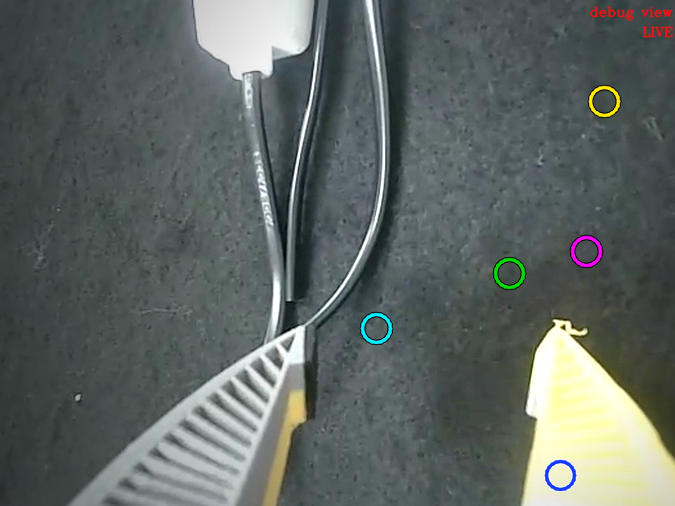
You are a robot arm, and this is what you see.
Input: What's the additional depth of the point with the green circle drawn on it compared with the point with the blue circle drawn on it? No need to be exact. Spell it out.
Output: five centimetres
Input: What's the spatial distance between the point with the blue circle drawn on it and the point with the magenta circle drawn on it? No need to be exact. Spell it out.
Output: six centimetres
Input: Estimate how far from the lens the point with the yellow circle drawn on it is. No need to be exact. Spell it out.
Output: thirteen centimetres
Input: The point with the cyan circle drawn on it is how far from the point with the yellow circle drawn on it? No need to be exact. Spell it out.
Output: seven centimetres
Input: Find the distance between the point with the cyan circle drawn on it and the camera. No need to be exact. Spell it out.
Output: fifteen centimetres
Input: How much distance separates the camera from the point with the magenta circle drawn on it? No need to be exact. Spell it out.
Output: thirteen centimetres
